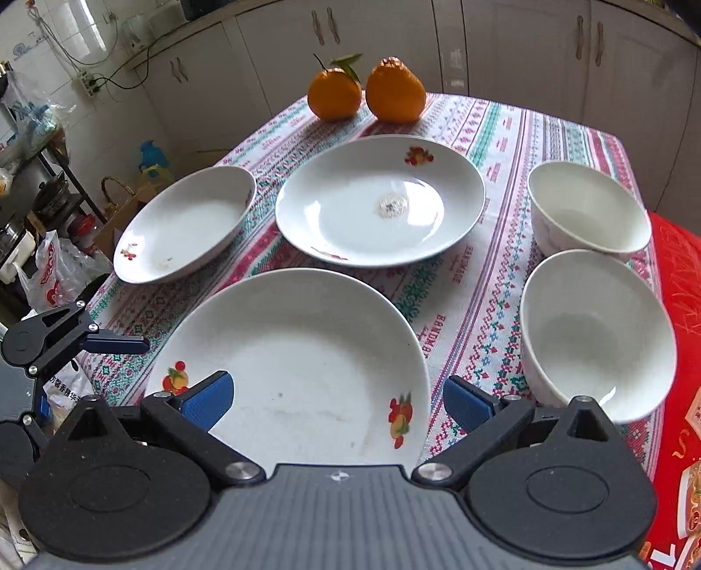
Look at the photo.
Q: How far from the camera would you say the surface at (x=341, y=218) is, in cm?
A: 29.7
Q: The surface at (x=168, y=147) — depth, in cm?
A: 159.8
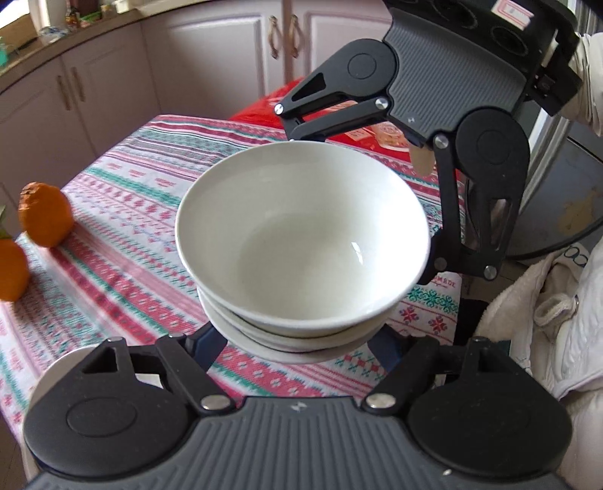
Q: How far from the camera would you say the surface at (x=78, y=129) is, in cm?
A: 70.2
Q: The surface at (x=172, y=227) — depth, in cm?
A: 29.4
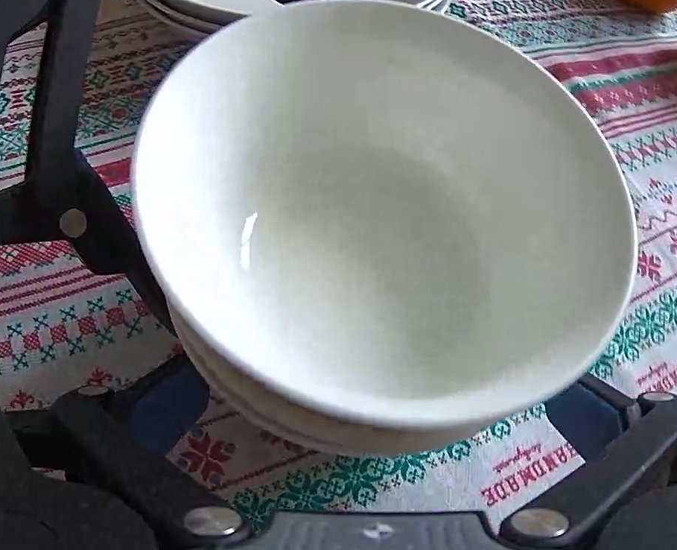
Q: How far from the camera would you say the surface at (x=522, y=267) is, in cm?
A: 12.9
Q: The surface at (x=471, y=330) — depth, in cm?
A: 13.1
